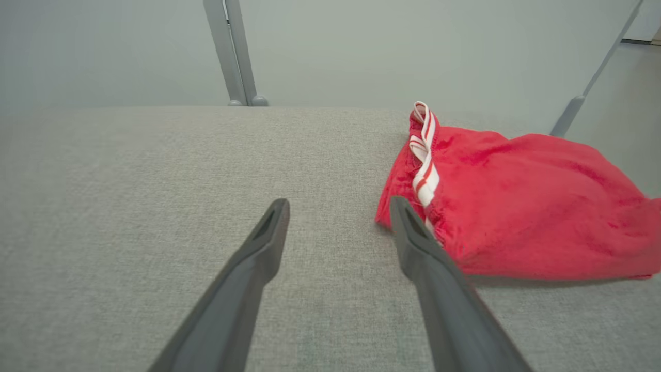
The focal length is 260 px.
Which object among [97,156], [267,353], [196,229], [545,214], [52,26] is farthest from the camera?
[52,26]

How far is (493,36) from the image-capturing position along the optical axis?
58.5cm

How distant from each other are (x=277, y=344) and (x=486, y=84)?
0.767 metres

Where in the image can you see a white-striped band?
(426, 183)

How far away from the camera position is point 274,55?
60.1cm

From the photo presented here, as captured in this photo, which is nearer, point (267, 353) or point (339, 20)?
point (267, 353)

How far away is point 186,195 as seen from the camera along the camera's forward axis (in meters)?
0.215

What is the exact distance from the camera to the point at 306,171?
244 millimetres

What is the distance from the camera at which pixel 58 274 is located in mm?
161

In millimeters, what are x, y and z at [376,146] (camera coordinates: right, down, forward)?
(50, -41, 281)

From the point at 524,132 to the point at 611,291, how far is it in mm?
236

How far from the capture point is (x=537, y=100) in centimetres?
69.7

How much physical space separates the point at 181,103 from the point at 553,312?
2.571 ft

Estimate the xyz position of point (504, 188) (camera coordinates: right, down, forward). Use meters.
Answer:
(0.130, 0.003, 0.191)

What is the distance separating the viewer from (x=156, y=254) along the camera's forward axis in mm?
173

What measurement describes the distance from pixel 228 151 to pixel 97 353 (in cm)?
18.5

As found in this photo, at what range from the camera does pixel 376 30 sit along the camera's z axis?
1.871ft

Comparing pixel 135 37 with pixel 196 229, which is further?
pixel 135 37
